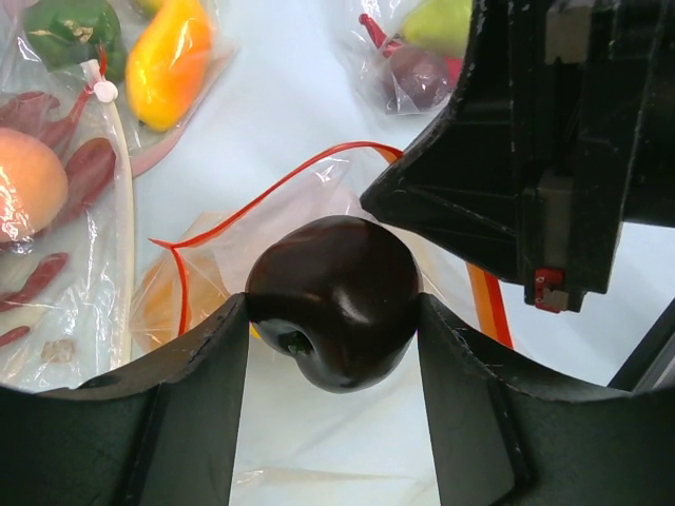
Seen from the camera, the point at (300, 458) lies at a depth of 30.1 centimeters.
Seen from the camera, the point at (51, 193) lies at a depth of 28.5 centimeters.
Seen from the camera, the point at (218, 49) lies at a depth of 38.3 centimeters.
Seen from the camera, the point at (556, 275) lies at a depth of 12.8 centimeters.
